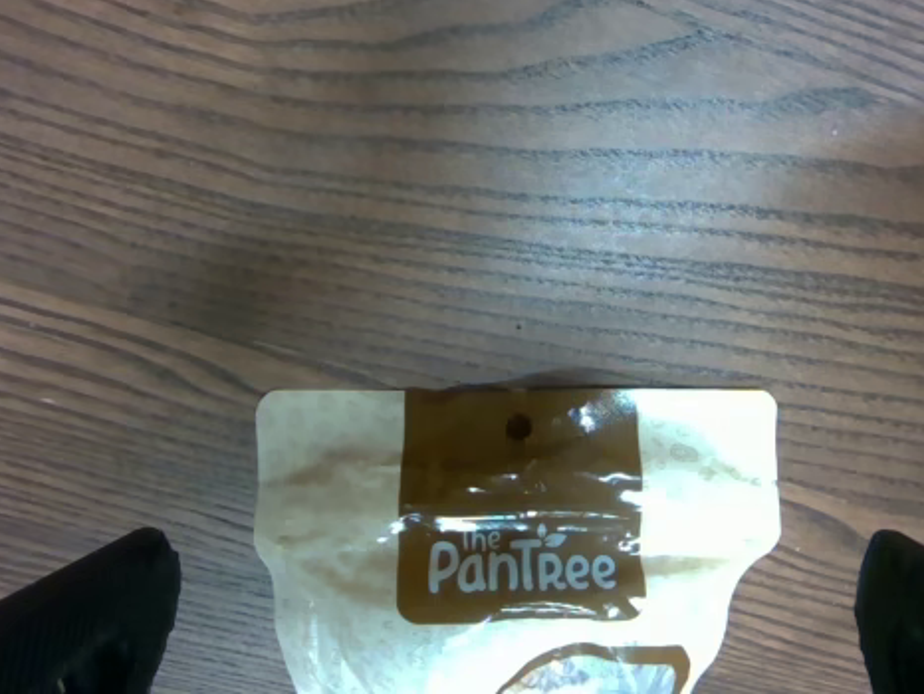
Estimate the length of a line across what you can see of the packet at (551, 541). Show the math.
Actual size: about 16.6 cm
Edge pixels: (256, 541), (776, 541)
Size in pixels = 776 - 256 = 520 px
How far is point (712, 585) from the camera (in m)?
0.21
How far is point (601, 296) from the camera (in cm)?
19.1
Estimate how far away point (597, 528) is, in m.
0.19
